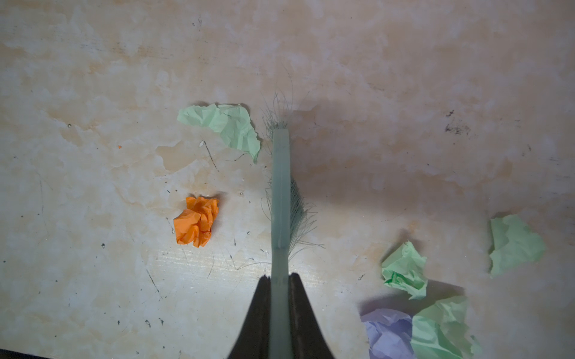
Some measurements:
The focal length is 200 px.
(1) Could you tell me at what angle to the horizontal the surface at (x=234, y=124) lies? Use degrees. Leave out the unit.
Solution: 1
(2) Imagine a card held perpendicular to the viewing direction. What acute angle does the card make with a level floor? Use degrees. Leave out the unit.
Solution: 2
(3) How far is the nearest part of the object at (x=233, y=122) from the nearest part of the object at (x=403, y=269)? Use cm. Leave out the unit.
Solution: 16
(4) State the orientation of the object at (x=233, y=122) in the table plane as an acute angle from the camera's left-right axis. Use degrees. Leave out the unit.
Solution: 27
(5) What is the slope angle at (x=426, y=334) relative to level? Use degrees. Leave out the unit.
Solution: 26
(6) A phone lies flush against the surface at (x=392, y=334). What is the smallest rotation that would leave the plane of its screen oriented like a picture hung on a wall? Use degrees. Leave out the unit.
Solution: 68
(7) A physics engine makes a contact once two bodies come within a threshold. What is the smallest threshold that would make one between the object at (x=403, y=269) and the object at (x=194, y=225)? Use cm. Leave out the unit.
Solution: 17
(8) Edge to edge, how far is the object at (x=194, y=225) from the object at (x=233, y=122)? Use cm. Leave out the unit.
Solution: 5
